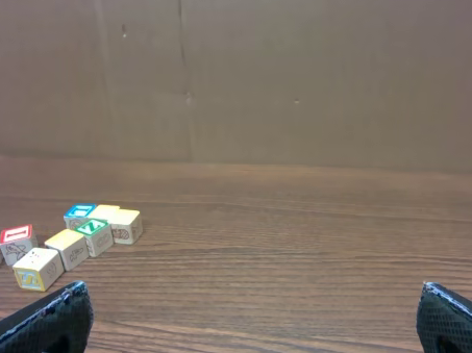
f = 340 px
How far forward of the tool tip is the pale lettered cube at [39, 268], along the tool axis? Answer: 19.2cm
Estimate how far the pale lettered cube at [39, 268] sits to the left or right of the gripper tips. Answer: left 21.3cm
